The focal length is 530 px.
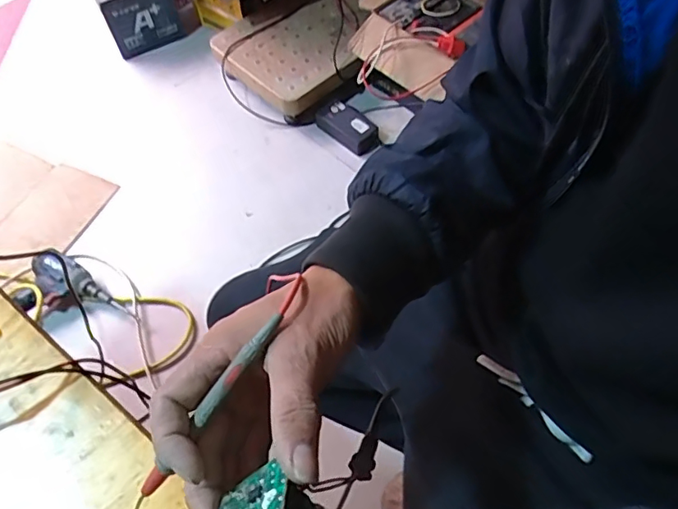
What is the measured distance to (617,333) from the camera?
319 millimetres

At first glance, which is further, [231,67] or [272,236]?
[231,67]

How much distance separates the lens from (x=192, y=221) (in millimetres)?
1132

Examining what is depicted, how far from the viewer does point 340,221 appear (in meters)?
1.092

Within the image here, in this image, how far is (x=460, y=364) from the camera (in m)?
0.476

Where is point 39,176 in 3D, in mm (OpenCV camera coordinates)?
(-674, -175, 1200)

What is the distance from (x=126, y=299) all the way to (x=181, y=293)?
104mm

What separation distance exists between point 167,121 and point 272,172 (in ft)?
0.993

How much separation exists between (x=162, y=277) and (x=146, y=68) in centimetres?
60.6

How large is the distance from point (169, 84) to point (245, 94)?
0.656 feet

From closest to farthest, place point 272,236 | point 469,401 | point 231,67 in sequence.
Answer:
1. point 469,401
2. point 272,236
3. point 231,67

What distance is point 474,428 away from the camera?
17.67 inches

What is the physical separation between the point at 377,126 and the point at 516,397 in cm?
84.0

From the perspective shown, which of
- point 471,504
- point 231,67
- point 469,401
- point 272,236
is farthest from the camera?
point 231,67

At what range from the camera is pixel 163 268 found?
1065 mm

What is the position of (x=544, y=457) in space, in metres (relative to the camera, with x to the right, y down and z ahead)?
(0.164, 0.162, 0.424)

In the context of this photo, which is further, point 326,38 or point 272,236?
point 326,38

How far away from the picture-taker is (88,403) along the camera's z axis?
15.21 inches

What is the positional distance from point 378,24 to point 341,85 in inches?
6.47

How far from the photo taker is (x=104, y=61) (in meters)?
1.333

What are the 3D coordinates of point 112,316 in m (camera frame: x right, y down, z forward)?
(-0.423, 0.116, 0.993)

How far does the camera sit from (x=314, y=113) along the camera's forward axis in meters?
1.218

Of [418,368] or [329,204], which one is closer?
[418,368]
